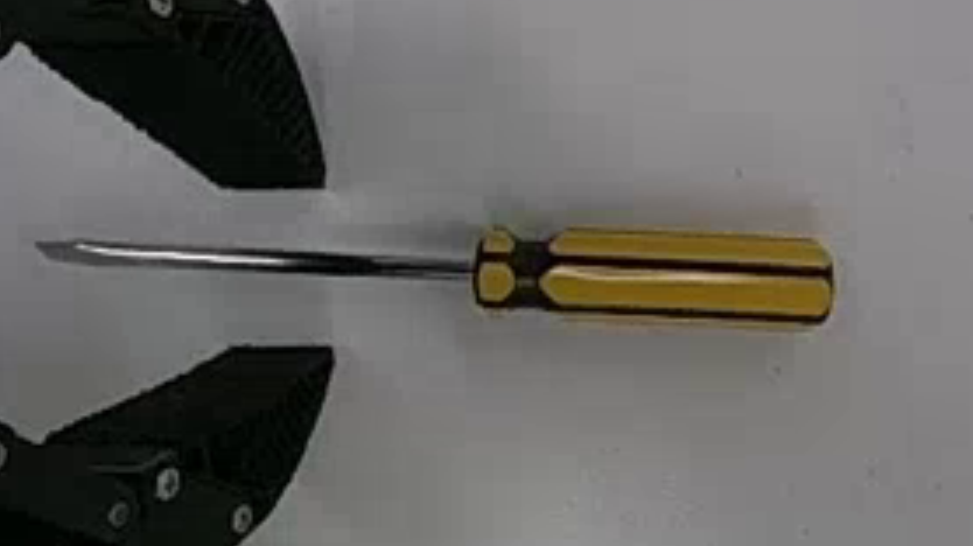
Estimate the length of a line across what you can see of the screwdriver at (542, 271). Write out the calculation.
Physical size ≈ 18.4 cm
Edges: (43, 250), (833, 284)
Size in the image = √((833 - 43)² + (284 - 250)²) = 791 px
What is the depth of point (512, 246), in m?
0.158
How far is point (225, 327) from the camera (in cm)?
18.3
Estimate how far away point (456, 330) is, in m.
0.182
